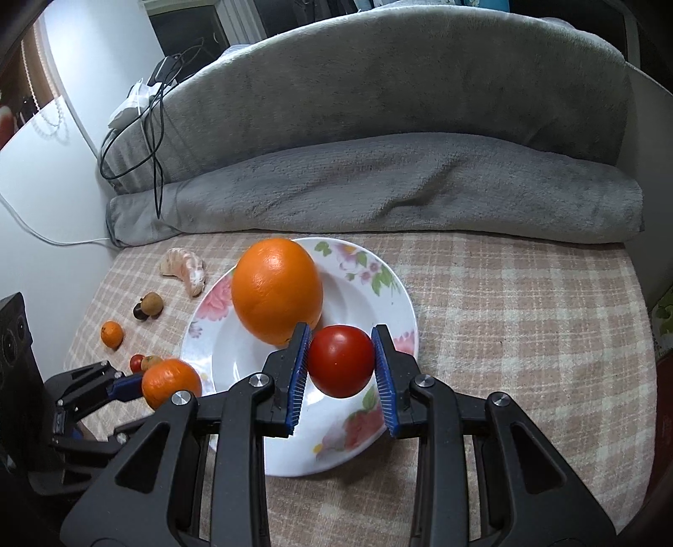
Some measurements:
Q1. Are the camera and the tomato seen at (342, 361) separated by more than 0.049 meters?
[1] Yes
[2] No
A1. [1]

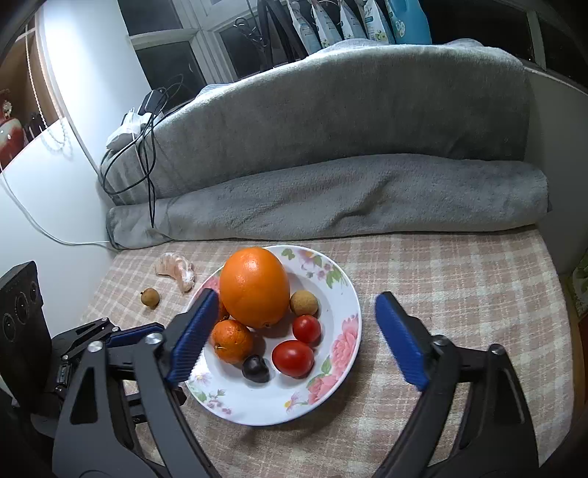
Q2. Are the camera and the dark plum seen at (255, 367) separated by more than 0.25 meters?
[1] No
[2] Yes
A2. [1]

